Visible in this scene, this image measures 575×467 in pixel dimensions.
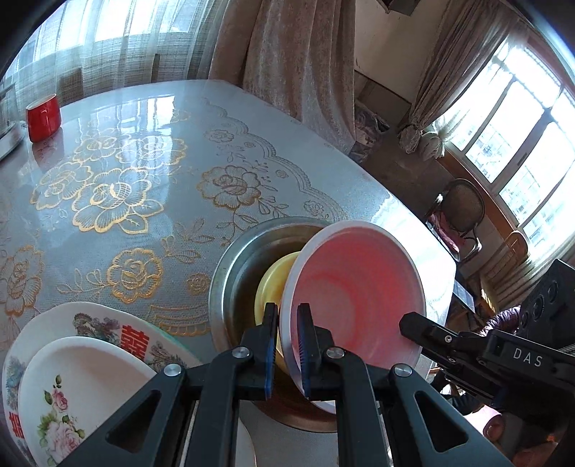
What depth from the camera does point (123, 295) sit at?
14.8 centimetres

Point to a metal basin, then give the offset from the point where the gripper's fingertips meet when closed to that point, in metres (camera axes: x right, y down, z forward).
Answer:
[223, 284], offset (-0.040, -0.013, 0.005)

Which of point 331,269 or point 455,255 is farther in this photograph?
point 455,255

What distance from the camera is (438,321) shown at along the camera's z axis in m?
0.26

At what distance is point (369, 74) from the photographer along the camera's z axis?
1.51 meters

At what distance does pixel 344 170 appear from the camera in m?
0.42

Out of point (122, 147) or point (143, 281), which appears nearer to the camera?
point (143, 281)

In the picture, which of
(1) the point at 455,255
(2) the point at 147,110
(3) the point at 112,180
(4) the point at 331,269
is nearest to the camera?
(4) the point at 331,269

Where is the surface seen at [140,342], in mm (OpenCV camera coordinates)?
(-90, 57, 106)

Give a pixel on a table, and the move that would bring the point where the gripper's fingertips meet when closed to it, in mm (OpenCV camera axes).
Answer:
(151, 158), offset (-194, -168, 125)

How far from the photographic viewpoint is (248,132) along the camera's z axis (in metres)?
0.39

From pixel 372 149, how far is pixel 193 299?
214.6 cm

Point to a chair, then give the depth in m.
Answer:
(462, 212), 1.453 m

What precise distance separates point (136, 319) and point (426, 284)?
14.74 inches

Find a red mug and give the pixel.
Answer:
(43, 117)

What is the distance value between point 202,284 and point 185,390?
13.1 centimetres

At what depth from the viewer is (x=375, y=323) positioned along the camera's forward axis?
15.6 cm

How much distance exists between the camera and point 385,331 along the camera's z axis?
149mm

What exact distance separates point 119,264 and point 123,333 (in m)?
0.09

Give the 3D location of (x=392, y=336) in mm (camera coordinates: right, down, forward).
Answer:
(81, 65, 143)

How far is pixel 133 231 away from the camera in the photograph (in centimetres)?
18.5
